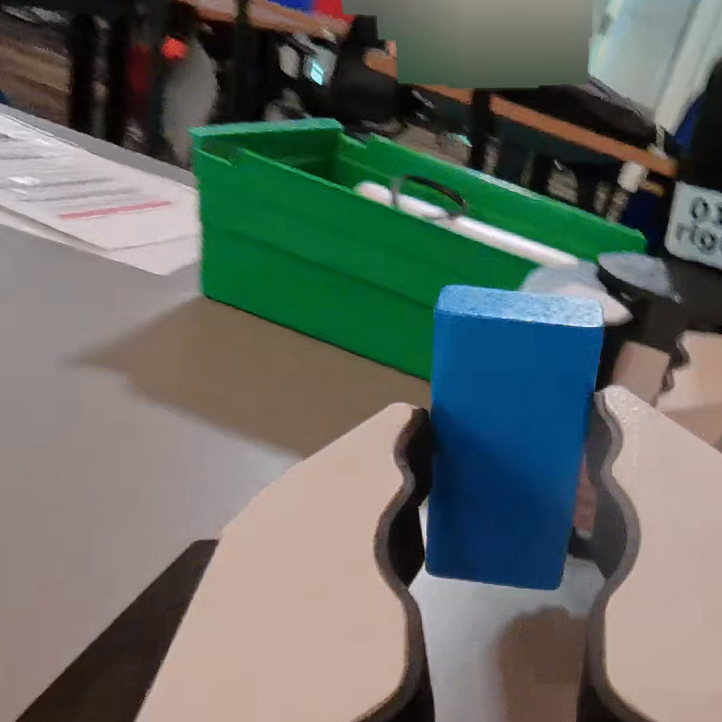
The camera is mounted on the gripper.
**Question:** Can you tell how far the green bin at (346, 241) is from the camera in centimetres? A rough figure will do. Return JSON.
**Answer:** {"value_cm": 46}

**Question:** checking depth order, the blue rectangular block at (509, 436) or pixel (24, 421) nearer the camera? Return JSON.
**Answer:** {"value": "blue rectangular block at (509, 436)"}

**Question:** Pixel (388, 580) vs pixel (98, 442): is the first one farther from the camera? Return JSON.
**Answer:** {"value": false}

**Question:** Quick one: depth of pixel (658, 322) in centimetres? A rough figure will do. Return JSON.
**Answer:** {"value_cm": 25}

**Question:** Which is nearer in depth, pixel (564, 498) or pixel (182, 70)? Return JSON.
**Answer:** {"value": "pixel (564, 498)"}

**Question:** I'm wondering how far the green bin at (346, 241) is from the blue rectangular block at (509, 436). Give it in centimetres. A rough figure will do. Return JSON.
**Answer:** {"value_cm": 34}

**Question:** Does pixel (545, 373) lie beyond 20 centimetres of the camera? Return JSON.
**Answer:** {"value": false}

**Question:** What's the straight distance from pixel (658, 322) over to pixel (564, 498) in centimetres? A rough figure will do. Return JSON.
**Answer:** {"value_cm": 14}

